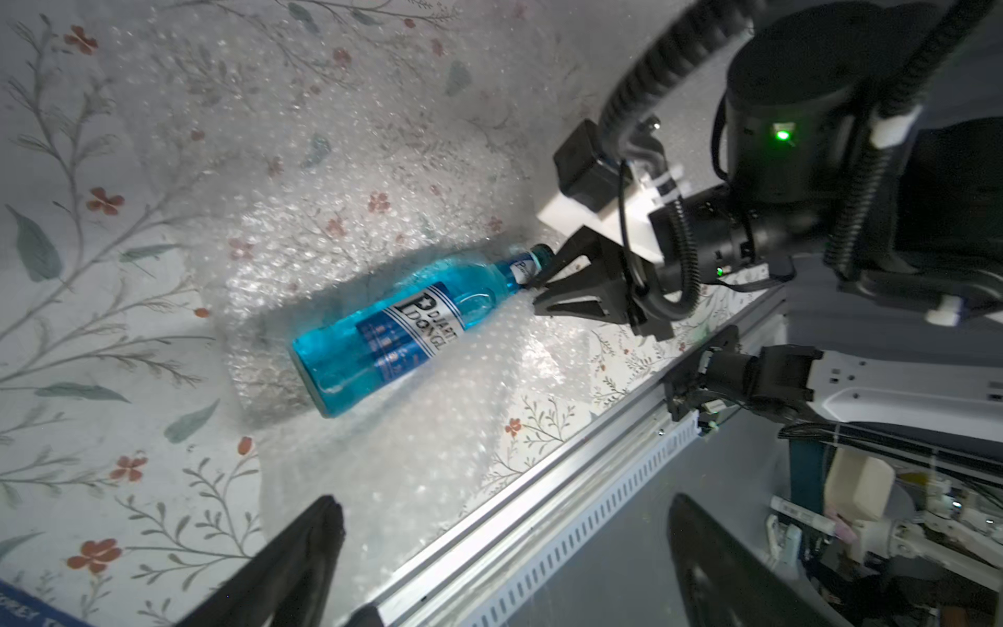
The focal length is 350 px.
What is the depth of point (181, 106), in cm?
20.3
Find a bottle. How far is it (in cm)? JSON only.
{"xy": [353, 356], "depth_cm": 21.1}
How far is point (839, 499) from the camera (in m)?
0.69
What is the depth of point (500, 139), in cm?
31.9
